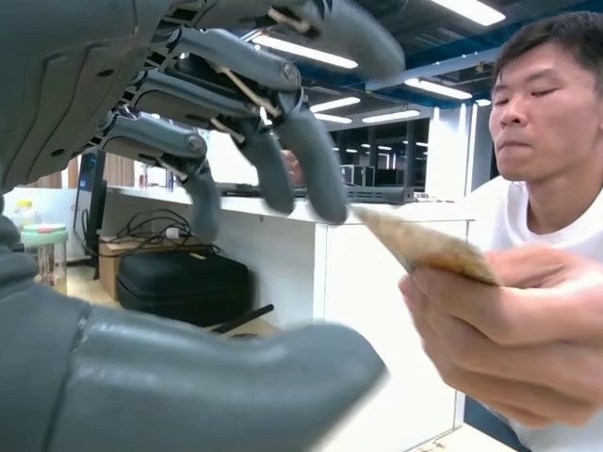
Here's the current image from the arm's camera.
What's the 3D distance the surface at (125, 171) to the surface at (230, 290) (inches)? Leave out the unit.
19.6

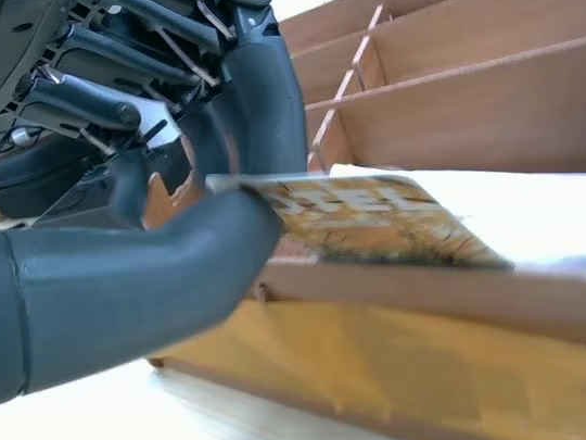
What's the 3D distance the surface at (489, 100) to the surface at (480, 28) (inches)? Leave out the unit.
2.0

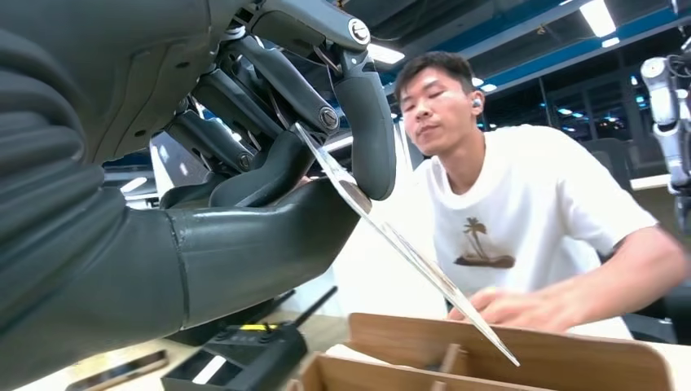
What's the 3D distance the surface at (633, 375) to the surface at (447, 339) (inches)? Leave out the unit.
3.5

